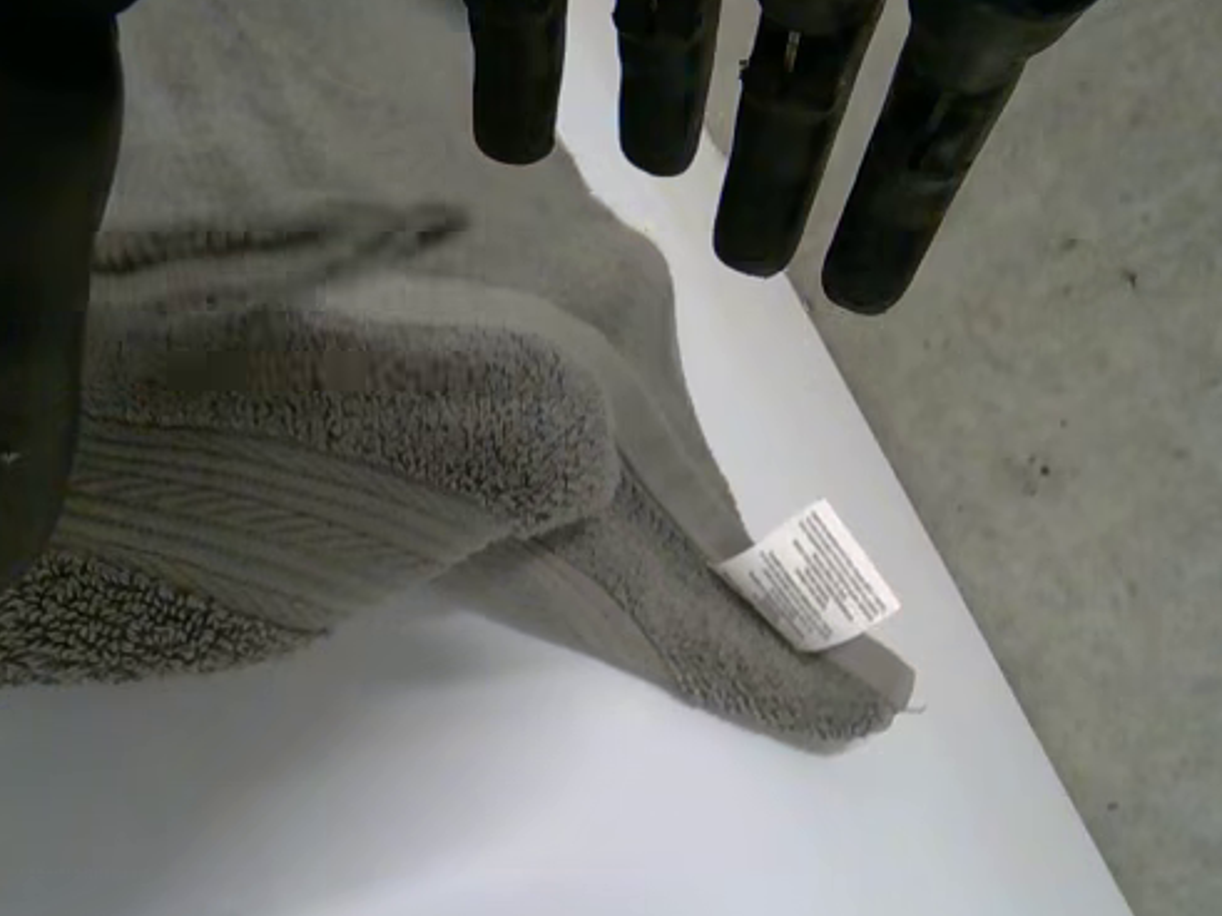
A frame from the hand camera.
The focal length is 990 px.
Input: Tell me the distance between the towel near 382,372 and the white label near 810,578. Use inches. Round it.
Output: 7 inches.
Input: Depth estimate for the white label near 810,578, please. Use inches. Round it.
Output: 12 inches.
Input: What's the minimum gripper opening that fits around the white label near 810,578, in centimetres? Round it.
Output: 4 centimetres.
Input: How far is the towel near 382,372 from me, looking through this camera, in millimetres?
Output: 212 millimetres.
